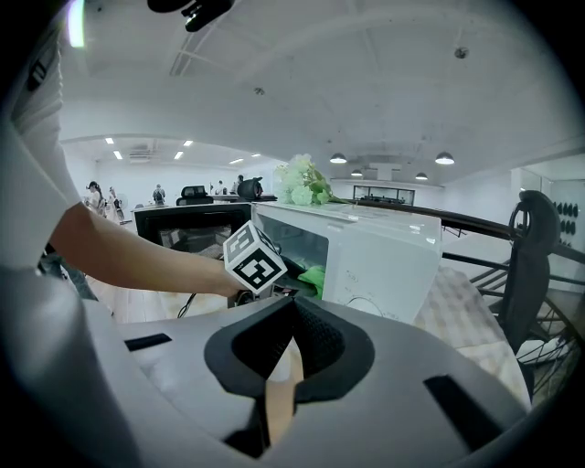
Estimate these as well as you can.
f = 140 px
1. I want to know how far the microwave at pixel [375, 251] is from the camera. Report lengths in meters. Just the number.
0.11
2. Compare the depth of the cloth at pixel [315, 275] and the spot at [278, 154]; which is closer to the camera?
cloth at pixel [315, 275]
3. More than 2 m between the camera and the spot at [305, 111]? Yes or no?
Yes.
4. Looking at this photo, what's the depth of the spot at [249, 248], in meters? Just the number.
0.18
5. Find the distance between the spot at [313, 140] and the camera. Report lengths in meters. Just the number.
4.66
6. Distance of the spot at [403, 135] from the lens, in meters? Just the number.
3.22
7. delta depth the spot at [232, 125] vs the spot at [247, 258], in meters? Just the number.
2.56
